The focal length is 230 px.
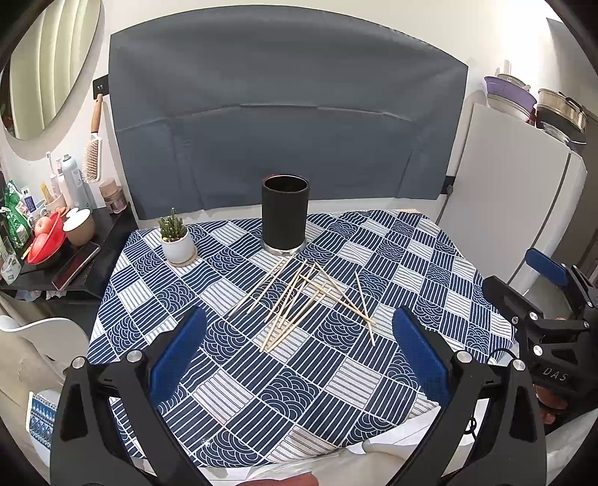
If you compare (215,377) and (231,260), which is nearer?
(215,377)

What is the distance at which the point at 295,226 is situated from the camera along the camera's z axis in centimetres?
51.8

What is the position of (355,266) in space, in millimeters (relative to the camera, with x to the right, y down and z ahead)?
(135, 54, 533)

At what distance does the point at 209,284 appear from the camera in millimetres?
460

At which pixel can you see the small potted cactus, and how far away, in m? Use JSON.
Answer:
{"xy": [176, 239], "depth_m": 0.470}

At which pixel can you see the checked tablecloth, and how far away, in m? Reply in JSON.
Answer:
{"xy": [336, 393], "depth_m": 0.305}

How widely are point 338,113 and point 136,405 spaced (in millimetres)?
700

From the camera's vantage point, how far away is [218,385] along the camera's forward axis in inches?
11.79

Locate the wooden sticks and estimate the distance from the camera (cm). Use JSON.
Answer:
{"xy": [287, 303], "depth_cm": 44.4}

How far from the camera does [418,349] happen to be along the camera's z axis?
0.268ft

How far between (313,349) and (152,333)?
30.5 centimetres

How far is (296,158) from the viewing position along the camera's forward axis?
643 mm

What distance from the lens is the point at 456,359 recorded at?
0.06 meters

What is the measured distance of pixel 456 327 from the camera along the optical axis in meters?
0.40

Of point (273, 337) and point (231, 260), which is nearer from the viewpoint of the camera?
point (273, 337)

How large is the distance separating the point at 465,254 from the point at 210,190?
3.313ft

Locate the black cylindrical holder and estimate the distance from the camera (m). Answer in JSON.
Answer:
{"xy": [285, 215], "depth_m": 0.490}

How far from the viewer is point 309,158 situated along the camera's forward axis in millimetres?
652

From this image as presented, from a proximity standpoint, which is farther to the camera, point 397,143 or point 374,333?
point 397,143

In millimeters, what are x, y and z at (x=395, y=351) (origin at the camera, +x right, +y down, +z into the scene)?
(177, 196, 362)

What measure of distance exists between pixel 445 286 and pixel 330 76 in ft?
2.08
